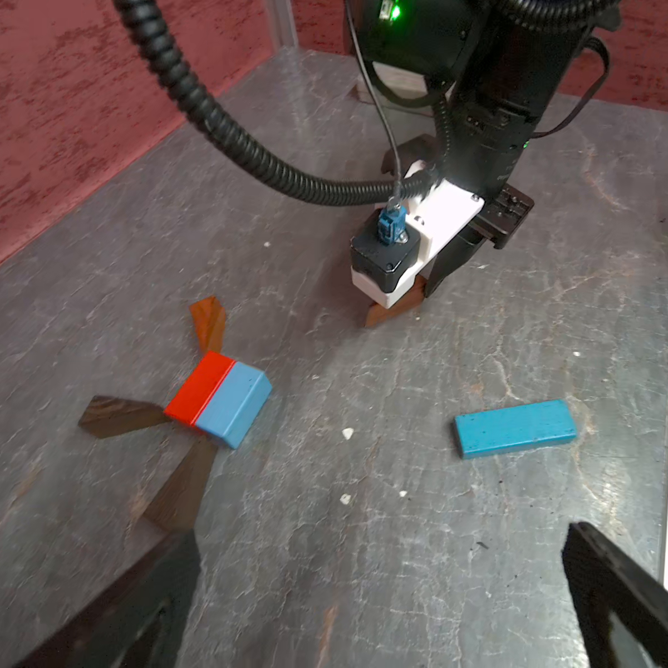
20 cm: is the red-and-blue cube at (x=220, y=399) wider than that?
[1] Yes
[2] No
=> [2] No
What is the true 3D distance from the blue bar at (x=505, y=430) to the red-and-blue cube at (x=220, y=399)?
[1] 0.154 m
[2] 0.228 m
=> [2] 0.228 m
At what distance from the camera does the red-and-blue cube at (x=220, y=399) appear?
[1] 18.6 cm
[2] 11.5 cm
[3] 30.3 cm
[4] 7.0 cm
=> [3] 30.3 cm
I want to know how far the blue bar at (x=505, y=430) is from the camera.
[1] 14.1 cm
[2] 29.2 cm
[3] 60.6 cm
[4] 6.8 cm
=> [2] 29.2 cm
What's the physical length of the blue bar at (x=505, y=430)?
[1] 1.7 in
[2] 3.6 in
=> [2] 3.6 in
